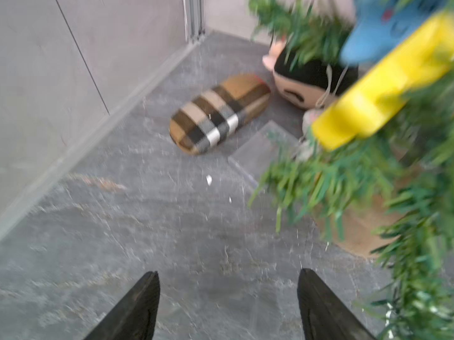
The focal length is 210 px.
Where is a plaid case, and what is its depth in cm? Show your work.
Position in the image: (211, 117)
Endpoints: (205, 91), (233, 132)
Apparent size = √((233 - 205)² + (132 - 91)²) = 50 px
Physical size ≈ 6.4 cm
Depth = focal length · physical size / apparent size = 210 · 6.4 / 50 = 26.9 cm
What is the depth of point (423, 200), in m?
0.096
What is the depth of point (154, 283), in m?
0.092
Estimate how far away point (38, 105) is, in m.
0.261
